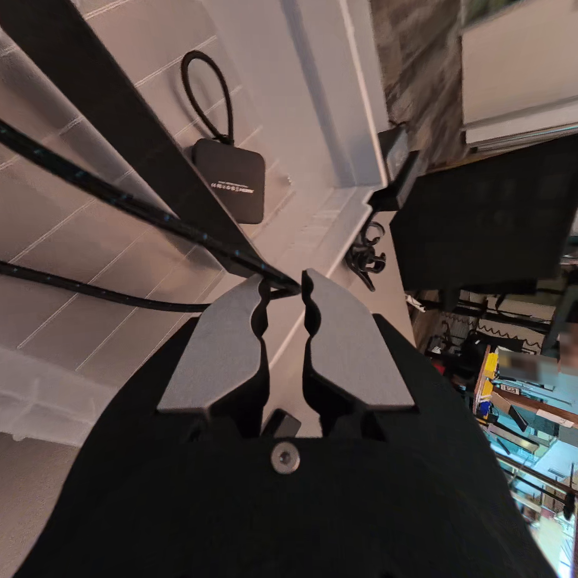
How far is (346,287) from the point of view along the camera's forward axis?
424 mm

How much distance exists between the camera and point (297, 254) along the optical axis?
21.2 cm

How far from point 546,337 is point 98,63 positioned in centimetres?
282.3

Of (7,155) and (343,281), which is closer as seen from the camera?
(7,155)

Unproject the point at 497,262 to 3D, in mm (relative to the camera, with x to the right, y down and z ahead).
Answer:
(605, -78, 702)

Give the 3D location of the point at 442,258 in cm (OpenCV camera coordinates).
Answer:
(47.1, -9.3, 74.5)

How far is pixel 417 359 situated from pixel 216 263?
19.5 centimetres

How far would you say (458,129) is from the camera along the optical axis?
3.058 meters

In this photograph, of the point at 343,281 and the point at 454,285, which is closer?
the point at 343,281

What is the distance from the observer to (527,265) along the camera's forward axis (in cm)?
68.6

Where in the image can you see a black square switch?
[231,181]

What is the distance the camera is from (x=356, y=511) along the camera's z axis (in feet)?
0.141

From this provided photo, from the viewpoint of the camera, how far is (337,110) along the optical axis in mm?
191

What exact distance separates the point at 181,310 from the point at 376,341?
0.165 m

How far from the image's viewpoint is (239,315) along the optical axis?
0.313 ft

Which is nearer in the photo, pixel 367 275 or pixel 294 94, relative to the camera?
pixel 294 94

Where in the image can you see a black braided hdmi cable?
[166,216]

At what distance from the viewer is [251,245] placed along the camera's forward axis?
159 millimetres

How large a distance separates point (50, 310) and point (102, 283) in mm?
32
